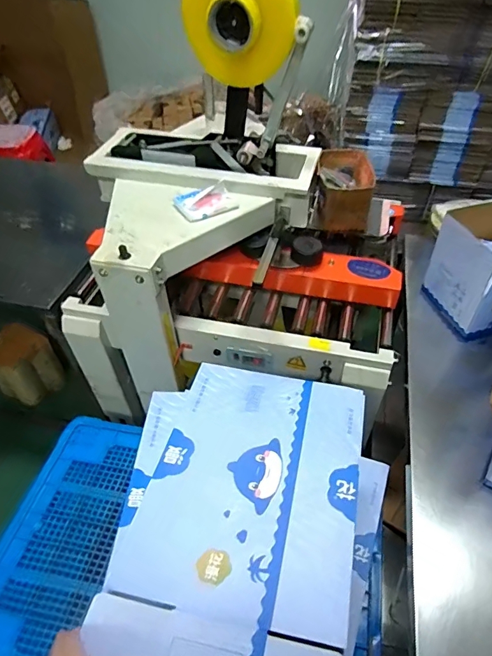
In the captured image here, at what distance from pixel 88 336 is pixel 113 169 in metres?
0.45

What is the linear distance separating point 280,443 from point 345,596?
0.24 meters

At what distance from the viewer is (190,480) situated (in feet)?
2.16

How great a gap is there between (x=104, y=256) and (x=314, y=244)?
1.644 ft

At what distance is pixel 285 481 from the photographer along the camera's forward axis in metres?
0.66

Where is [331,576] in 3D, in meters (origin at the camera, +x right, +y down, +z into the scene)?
(0.114, 0.332, 0.555)

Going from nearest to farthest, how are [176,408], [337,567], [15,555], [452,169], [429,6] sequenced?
1. [337,567]
2. [176,408]
3. [15,555]
4. [429,6]
5. [452,169]

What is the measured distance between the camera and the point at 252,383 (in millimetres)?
819

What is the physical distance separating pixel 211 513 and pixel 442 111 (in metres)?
2.37

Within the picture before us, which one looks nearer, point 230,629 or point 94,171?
point 230,629

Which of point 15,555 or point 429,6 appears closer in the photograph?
point 15,555

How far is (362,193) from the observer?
3.480 feet

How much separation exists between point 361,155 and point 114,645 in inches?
46.75

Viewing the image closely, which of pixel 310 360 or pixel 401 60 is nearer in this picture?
pixel 310 360

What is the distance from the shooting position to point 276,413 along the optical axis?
0.76 meters

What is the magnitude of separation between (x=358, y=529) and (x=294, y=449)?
0.33 metres

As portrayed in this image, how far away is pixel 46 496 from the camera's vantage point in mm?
1071

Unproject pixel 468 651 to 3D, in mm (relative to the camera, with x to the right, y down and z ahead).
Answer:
(310, 451, 563)

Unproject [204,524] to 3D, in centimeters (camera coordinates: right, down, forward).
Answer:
(-5.8, 27.8, 60.3)

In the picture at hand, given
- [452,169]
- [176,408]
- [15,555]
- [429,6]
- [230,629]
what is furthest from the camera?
[452,169]

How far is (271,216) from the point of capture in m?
1.11

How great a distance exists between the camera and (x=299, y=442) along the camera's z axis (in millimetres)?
715

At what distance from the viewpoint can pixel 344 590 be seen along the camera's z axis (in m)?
0.54
